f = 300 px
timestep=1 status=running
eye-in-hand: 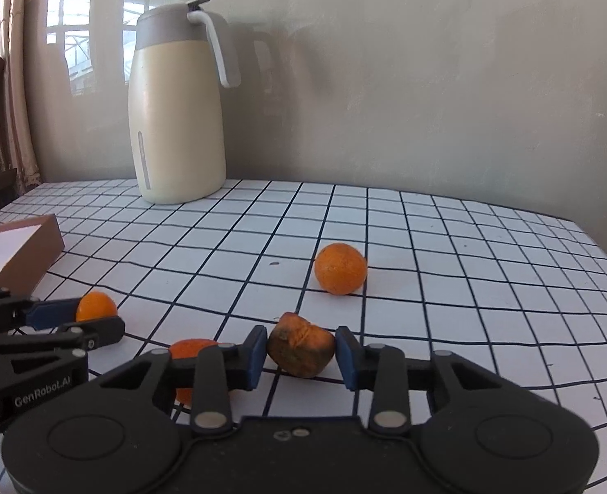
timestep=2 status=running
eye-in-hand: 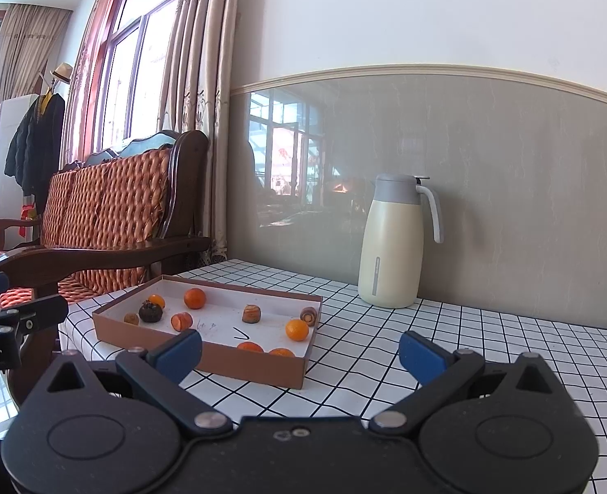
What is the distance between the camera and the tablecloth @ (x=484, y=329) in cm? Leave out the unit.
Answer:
51
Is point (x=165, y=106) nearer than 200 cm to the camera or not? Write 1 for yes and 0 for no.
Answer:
1
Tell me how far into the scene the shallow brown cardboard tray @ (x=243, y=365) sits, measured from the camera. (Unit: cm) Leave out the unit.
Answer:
35
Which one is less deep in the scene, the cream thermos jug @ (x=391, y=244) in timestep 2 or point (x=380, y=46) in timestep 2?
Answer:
cream thermos jug @ (x=391, y=244) in timestep 2
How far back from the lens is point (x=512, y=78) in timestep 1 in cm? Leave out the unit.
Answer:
33
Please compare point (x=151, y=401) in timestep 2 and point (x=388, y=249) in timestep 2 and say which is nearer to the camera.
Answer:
point (x=151, y=401) in timestep 2
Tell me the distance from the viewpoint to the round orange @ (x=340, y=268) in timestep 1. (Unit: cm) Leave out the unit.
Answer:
22
